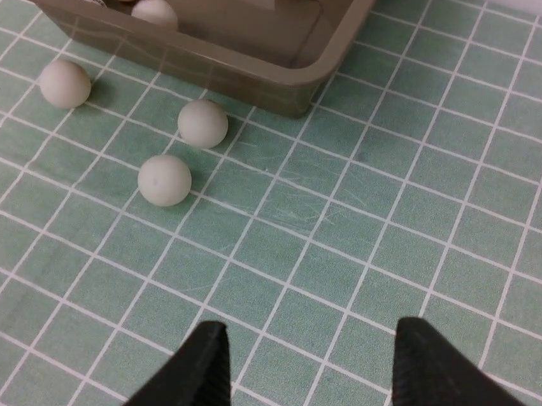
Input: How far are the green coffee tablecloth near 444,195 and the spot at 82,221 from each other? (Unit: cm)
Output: Around 28.4 centimetres, point to point.
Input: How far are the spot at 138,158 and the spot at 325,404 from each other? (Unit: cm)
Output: Around 24.7 centimetres, point to point.
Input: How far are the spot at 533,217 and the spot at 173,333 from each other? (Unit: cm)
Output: Around 28.1 centimetres, point to point.
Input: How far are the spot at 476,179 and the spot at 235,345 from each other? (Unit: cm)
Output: Around 22.7 centimetres, point to point.
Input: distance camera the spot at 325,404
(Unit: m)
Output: Looks like 0.381 metres.
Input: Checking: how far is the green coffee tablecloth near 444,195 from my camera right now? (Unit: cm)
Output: The camera is 44.7 centimetres from the green coffee tablecloth near 444,195.
